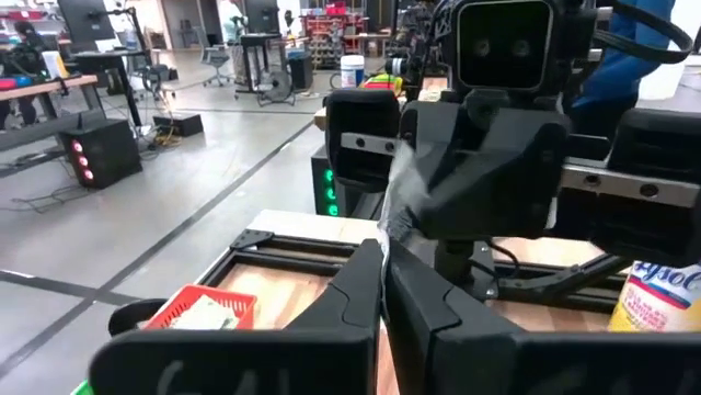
In the depth comparison of the spot at [600, 122] and the spot at [228, 99], the closer one is the spot at [600, 122].
In the depth comparison of the spot at [175, 191] and the spot at [617, 322], the closer one is the spot at [617, 322].
In the depth comparison of the spot at [234, 75] and the spot at [81, 193], the closer one is the spot at [81, 193].
The camera sees the spot at [587, 122] at a depth of 141 cm.
Measured in 3D, the distance from the spot at [600, 122] to the spot at [617, 322] is 127 cm.
